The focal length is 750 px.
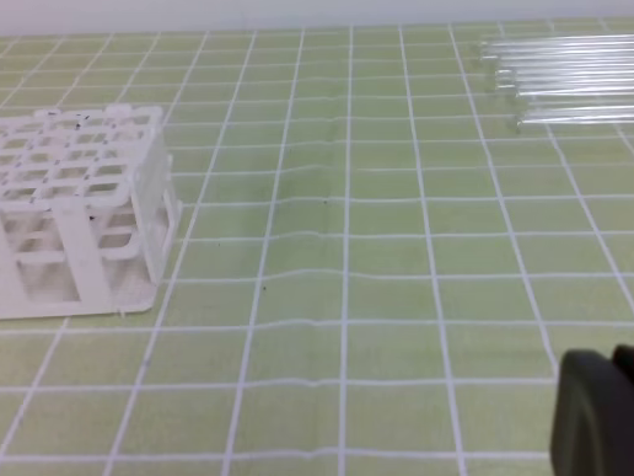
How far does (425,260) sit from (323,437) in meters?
0.141

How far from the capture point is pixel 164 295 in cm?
40.3

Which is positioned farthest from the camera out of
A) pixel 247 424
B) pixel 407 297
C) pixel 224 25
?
pixel 224 25

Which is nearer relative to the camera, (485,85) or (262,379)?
(262,379)

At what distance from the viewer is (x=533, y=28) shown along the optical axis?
2.397 ft

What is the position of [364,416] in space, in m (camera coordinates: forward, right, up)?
(0.325, 0.021, -0.078)

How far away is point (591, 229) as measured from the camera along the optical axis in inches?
17.41

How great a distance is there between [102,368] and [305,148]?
24.4cm

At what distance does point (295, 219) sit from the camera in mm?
464

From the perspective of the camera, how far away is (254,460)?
307 millimetres

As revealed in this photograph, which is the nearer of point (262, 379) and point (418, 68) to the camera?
point (262, 379)

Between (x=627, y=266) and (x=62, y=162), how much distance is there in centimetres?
30.5

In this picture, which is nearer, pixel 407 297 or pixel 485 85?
pixel 407 297

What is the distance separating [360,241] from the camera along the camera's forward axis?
0.440 m

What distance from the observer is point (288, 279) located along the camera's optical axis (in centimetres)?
41.2

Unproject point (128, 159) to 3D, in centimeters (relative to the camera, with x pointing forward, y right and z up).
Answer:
(38.1, -9.5, 4.0)

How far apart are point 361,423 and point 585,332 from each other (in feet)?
0.411

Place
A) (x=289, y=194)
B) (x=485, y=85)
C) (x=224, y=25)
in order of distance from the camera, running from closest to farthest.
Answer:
(x=289, y=194) < (x=485, y=85) < (x=224, y=25)

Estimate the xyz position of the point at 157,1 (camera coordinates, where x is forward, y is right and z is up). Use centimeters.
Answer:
(75.7, -15.9, 23.6)

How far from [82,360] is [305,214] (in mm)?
166

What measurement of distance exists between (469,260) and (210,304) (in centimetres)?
14.6

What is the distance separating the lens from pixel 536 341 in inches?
14.26

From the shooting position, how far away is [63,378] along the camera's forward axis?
35.3 centimetres
